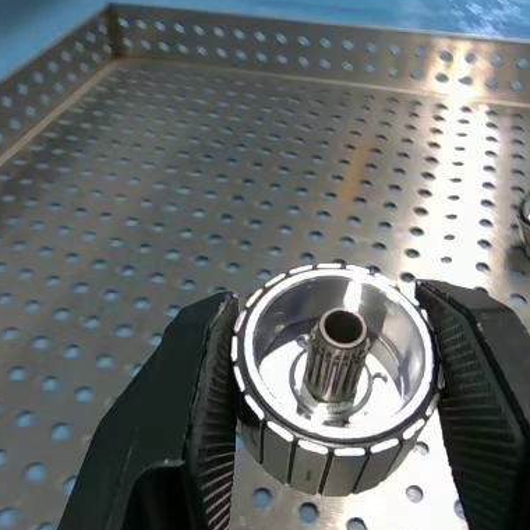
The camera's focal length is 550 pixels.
**Jaw opening for the metal roller @ (x=336, y=382) (mm)?**
about 31 mm

